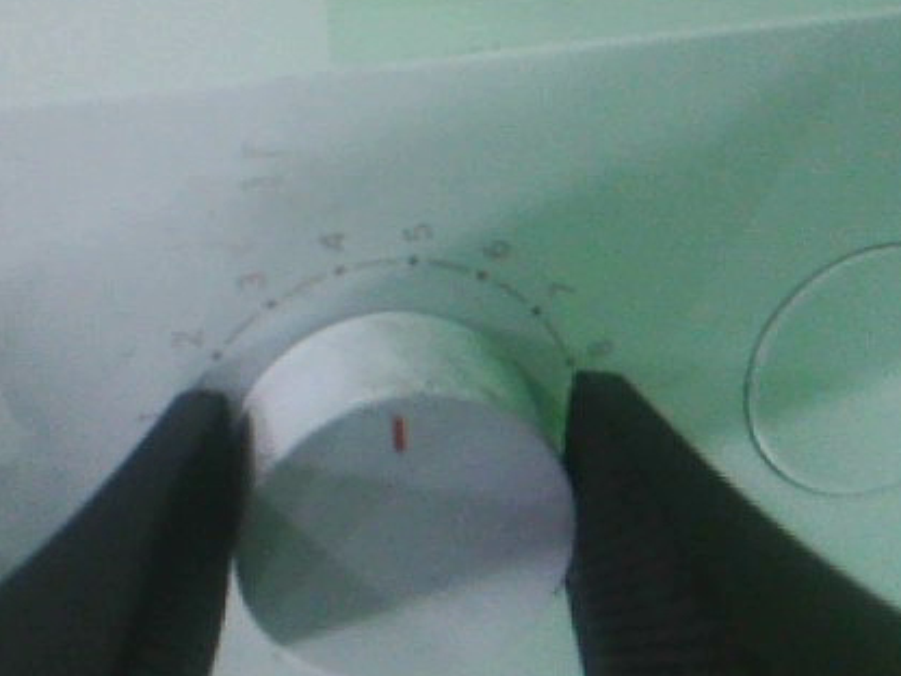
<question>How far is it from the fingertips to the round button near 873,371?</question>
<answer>6.0 centimetres</answer>
